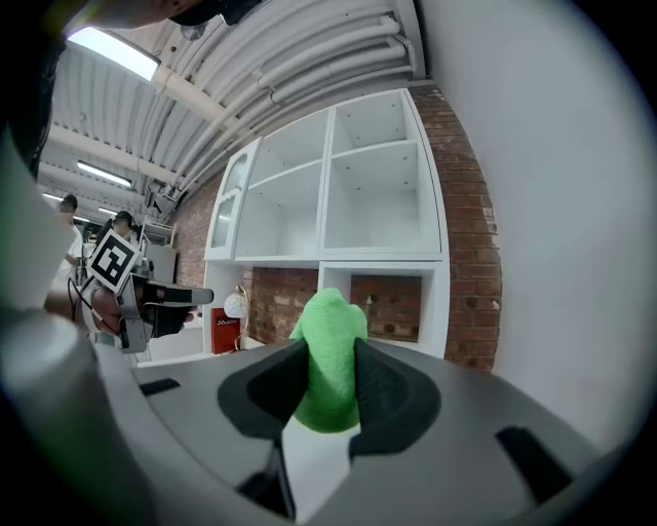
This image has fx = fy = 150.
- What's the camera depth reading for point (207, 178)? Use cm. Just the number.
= 188.6
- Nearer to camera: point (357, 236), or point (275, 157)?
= point (357, 236)
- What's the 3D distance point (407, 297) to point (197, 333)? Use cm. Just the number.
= 157.2
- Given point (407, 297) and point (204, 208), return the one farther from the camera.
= point (204, 208)
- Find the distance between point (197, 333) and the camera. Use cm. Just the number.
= 100.9
